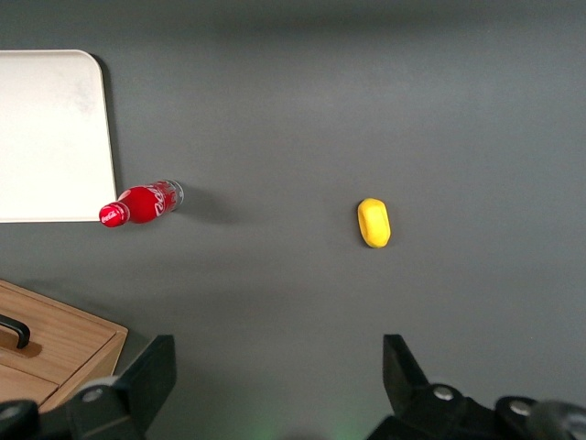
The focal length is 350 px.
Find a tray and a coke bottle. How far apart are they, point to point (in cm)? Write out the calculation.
Tray: pixel (45, 138), depth ≈ 57.2 cm
Coke bottle: pixel (137, 204), depth ≈ 45.1 cm
Offset across the image ≈ 23.7 cm
Depth offset = 57.2 − 45.1 = 12.1 cm
Distance = √(offset across the image² + depth offset²) = √(23.7² + 12.1²) = 26.6 cm
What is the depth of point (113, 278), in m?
0.621
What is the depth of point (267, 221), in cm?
60.1
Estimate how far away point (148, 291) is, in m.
0.626
